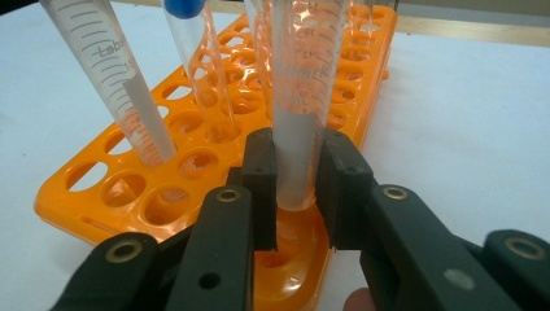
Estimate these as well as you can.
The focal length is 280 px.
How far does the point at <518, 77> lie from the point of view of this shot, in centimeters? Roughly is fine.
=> 23 cm
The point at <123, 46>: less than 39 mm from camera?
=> No
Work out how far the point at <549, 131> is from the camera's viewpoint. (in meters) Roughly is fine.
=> 0.18 m
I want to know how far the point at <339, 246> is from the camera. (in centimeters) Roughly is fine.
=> 8 cm
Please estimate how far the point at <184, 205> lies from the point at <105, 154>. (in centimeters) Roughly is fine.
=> 5 cm
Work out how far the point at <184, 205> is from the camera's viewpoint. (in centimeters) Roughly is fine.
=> 11 cm
